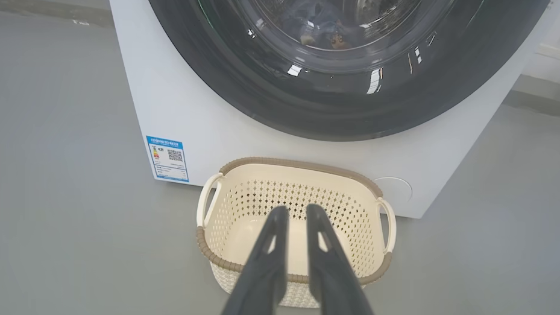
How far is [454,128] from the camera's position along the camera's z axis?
45.5 centimetres

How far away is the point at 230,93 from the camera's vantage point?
426 mm

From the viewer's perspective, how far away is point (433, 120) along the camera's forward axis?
0.450 metres

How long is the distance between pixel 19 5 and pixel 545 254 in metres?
1.681

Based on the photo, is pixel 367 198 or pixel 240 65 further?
pixel 367 198

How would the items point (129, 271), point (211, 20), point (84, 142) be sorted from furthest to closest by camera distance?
1. point (84, 142)
2. point (129, 271)
3. point (211, 20)

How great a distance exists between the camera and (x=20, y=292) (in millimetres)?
446

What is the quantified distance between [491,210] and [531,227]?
9.7cm

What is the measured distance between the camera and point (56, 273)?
0.474m

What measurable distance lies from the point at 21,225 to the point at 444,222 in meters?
0.821

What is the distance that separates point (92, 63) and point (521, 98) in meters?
1.591

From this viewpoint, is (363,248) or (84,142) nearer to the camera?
(363,248)

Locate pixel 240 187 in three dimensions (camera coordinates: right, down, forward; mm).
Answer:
(-70, 55, 539)

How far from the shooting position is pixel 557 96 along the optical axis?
3.676 ft

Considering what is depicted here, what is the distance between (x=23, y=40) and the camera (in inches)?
35.95

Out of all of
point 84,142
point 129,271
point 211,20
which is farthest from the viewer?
point 84,142

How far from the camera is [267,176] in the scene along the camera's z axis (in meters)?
0.542

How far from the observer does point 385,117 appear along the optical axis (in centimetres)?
40.2

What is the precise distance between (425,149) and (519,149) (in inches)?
26.97

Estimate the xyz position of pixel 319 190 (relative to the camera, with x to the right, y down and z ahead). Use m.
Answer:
(0.075, 0.063, 0.550)

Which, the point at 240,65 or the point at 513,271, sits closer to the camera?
the point at 240,65

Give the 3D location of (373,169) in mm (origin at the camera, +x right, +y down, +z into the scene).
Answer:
(171, 22, 528)

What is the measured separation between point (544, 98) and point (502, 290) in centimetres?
104.9
